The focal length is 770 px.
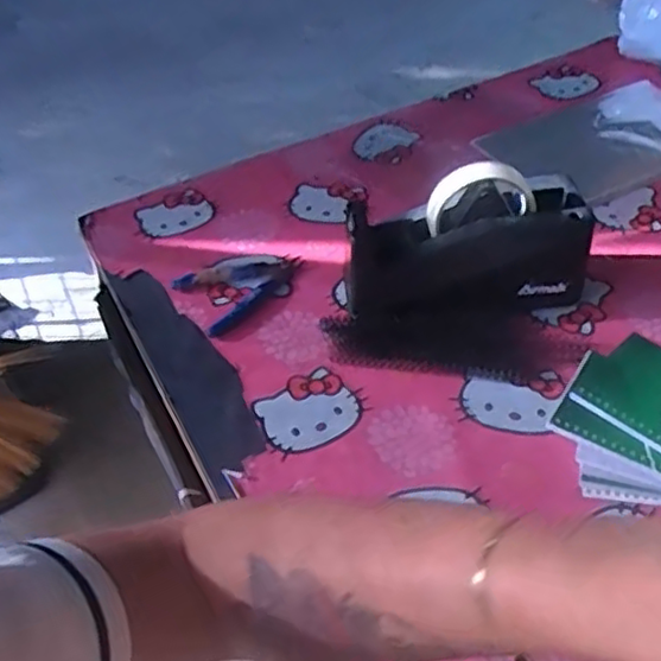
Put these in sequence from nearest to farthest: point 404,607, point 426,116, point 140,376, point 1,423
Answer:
point 404,607, point 140,376, point 426,116, point 1,423

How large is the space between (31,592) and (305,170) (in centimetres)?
66.0

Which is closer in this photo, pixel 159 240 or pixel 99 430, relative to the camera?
pixel 159 240

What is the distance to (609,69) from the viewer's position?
1009 mm

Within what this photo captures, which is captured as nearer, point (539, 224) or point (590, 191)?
point (539, 224)

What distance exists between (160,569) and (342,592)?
81 millimetres

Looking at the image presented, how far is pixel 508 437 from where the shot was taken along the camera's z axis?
575 mm

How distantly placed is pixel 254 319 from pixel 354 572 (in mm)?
423

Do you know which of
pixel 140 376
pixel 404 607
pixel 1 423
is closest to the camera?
pixel 404 607

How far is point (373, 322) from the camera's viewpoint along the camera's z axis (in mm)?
664

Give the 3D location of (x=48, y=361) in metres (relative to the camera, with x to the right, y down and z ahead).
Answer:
(-0.551, 0.060, 1.501)

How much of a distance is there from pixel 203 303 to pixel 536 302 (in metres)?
0.299

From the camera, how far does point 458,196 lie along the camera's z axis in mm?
637

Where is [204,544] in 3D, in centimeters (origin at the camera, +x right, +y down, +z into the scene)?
(-5.3, 9.0, 32.3)

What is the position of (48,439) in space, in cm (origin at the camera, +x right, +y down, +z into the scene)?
(-55.8, 21.6, 151.5)

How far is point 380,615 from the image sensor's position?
0.907 ft

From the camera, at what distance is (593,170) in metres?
0.816

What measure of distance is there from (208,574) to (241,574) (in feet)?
0.051

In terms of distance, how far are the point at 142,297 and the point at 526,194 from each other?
0.361 metres

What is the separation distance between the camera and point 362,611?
0.280 metres

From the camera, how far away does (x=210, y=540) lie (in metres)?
0.323

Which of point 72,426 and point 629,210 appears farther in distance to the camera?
point 72,426

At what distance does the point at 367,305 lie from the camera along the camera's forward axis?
2.163 ft
